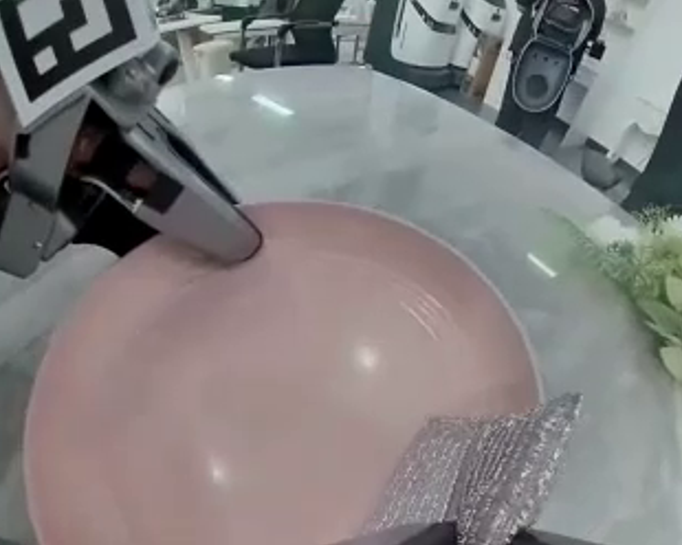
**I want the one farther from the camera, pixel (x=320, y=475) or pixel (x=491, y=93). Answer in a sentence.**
That would be pixel (x=491, y=93).

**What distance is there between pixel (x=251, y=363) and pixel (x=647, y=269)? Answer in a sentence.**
It's about 30.3cm.

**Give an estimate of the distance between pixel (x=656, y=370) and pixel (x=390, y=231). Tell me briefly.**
Around 23.2cm, point to point.

